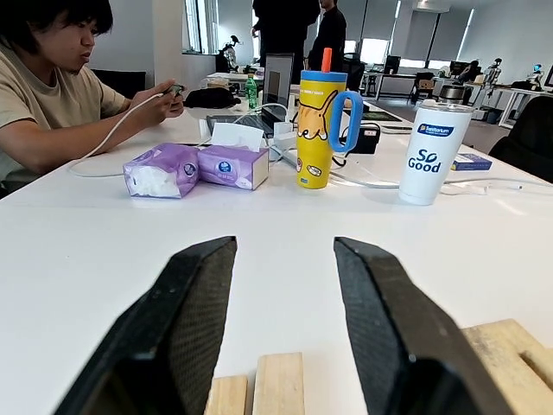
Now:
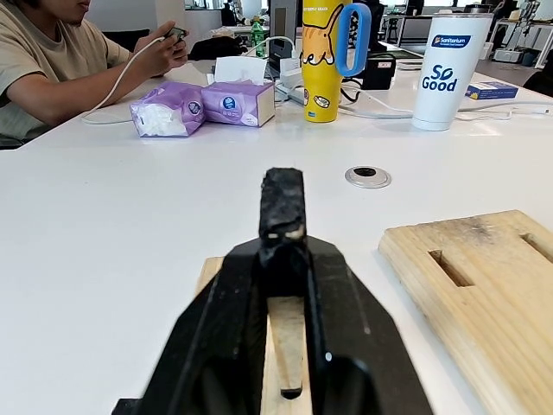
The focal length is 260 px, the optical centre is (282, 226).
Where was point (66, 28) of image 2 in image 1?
[63, 75]
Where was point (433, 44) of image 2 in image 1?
[419, 130]
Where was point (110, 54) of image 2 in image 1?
[105, 99]
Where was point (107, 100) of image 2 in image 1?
[98, 149]
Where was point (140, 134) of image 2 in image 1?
[131, 193]
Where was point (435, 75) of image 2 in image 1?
[420, 157]
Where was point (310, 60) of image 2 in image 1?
[305, 135]
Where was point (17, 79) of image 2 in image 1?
[5, 124]
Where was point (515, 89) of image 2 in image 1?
[489, 162]
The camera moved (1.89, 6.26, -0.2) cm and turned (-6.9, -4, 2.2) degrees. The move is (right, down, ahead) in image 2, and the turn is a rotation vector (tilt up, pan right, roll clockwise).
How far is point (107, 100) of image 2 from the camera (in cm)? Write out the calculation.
Match in image 1: (98, 149)
Lens distortion: small
Corrected for the turn = (98, 149) rotated by (6.9, 4, -2.2) degrees = (114, 125)
Shift in y = 125 - 100 = 25 px
Pixels from centre = 125 - 226 = -101 px
Depth = (focal length * move down - pixels from centre * move ahead) / shift = (260 * 6.26 - (-101) * (-0.2)) / 25 = (1627.6 - 20.2) / 25 = 1607.4 / 25 = 64.3 cm
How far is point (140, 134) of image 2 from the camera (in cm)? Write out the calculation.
Match in image 1: (131, 193)
Lens distortion: small
Corrected for the turn = (131, 193) rotated by (6.9, 4, -2.2) degrees = (150, 168)
Shift in y = 168 - 134 = 34 px
Pixels from centre = 168 - 226 = -58 px
Depth = (focal length * move down - pixels from centre * move ahead) / shift = (260 * 6.26 - (-58) * (-0.2)) / 34 = (1627.6 - 11.6) / 34 = 1616 / 34 = 47.5 cm
